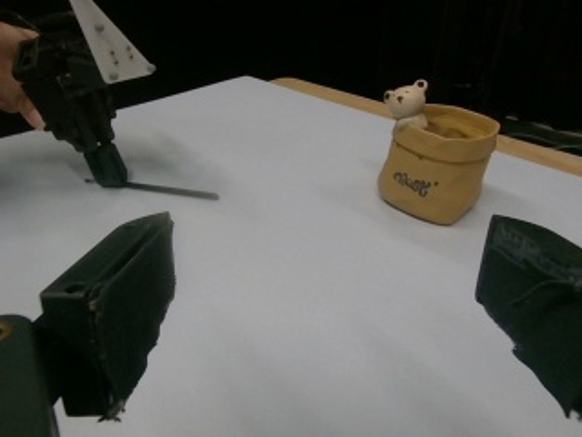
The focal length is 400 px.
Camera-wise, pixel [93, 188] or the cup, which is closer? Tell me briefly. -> The cup sits closer.
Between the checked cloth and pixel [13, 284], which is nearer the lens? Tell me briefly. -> I'd need a view that shows the checked cloth, and this one doesn't.
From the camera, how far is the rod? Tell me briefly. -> 380 millimetres.
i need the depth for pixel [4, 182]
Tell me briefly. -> Its depth is about 409 millimetres.
